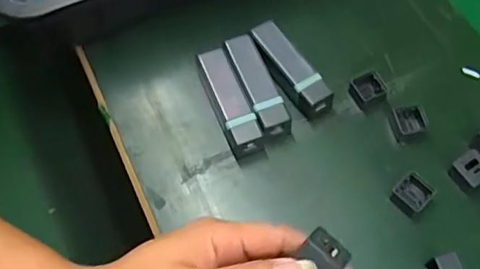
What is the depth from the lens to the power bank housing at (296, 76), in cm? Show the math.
Edges: (255, 26), (326, 113)
True size parallel to the image plane ~ 9.5 cm
Size in pixels = sqrt((326 - 255)**2 + (113 - 26)**2) = 112 px
Focal length ~ 530 px
Depth = focal length * true size / size in pixels = 530 * 9.5 / 112 = 45.0 cm
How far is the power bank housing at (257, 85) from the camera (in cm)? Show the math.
Edges: (237, 36), (284, 135)
True size parallel to the image plane ~ 9.1 cm
Size in pixels = sqrt((284 - 237)**2 + (135 - 36)**2) = 110 px
Depth = focal length * true size / size in pixels = 530 * 9.1 / 110 = 43.8 cm
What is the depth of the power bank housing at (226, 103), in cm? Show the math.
Edges: (208, 51), (252, 153)
True size parallel to the image plane ~ 9.0 cm
Size in pixels = sqrt((252 - 208)**2 + (153 - 51)**2) = 111 px
Depth = focal length * true size / size in pixels = 530 * 9.0 / 111 = 43.0 cm
